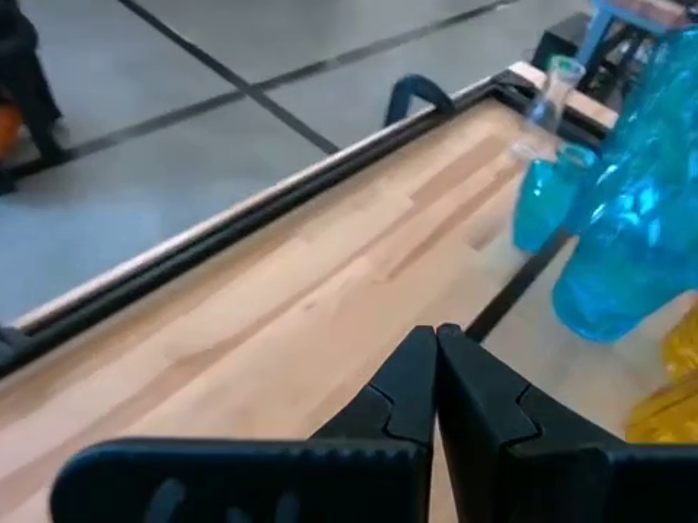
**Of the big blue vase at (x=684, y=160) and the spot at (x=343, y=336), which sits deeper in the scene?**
The spot at (x=343, y=336) is further.

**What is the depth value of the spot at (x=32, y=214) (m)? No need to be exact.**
It's roughly 1.59 m from the lens.

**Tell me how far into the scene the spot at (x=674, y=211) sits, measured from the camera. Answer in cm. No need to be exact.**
Around 18 cm.

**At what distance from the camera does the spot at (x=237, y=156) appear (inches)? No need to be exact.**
Roughly 76 in.

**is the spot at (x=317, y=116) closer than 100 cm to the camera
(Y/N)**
N

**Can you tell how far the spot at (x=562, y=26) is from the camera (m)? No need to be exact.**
About 2.14 m.

